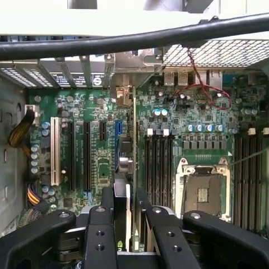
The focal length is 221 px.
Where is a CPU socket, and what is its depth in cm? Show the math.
Pixel: (202, 193)
Edge pixels: (175, 190), (230, 190)
Apparent span = 230 - 175 = 55 px
True span ≈ 7.8 cm
Depth = focal length × true span / apparent span = 221 × 7.8 / 55 = 31.3 cm
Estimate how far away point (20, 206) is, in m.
0.274
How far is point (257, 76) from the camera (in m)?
0.277
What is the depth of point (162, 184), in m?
0.293
